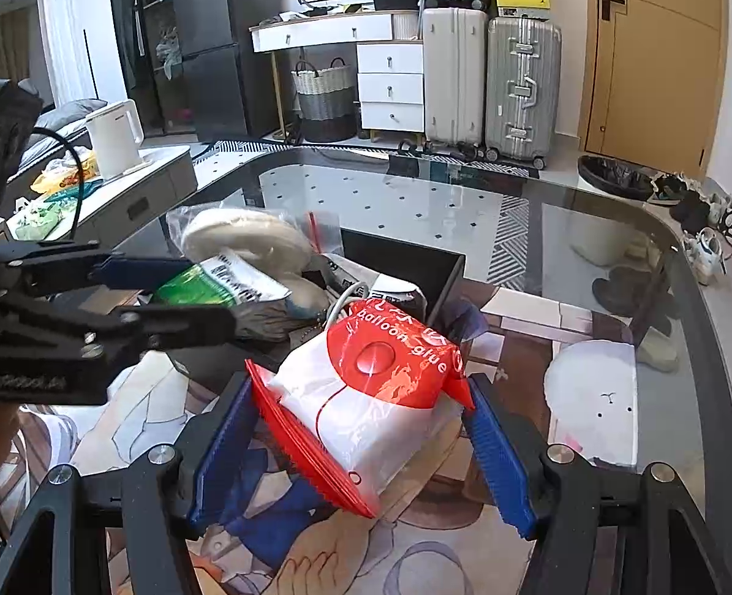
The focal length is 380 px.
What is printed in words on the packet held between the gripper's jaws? The packet has the words "balloon glue" printed on it.
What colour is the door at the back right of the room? The door is a light brown or tan colour.
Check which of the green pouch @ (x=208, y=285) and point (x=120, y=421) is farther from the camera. point (x=120, y=421)
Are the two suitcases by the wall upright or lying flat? Standing upright
